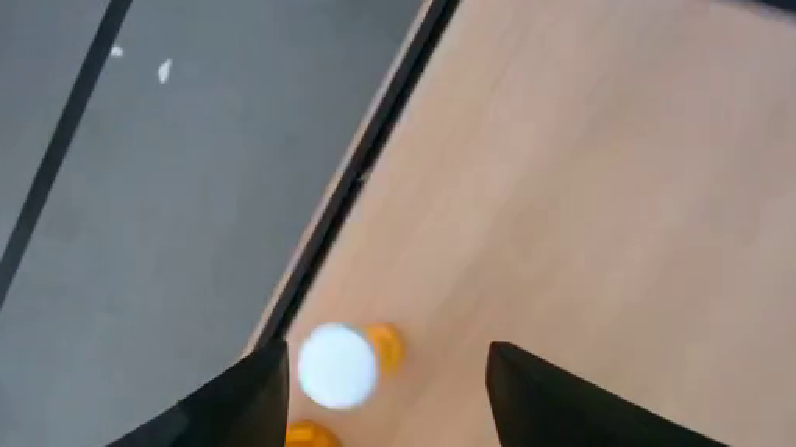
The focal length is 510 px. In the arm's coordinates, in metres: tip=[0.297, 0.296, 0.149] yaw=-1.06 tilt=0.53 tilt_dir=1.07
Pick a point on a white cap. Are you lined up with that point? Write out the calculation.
White cap: pixel (337, 358)
Going straight down, the gripper lands at: (440, 352)
Gap right in the picture ≈ -0.024 m
Gap up in the picture ≈ 0.001 m
Picture right, in the arm's axes = (cos(yaw), sin(yaw)) = (cos(-1.06), sin(-1.06)) = (0.489, -0.872)
Picture up, in the arm's axes = (-sin(yaw), cos(yaw)) = (0.872, 0.489)
Move = gap right · picture right + gap up · picture up = -0.024 · (0.489, -0.872) + 0.001 · (0.872, 0.489) = (-0.011, 0.021) m
New position = tip + move = (0.297, 0.296) + (-0.011, 0.021) = (0.286, 0.317) m
Length of the move = √((-0.011)² + 0.021²) = 0.024 m
Lined up (within 0.02 m)? 0.024 ≥ 0.02, so no
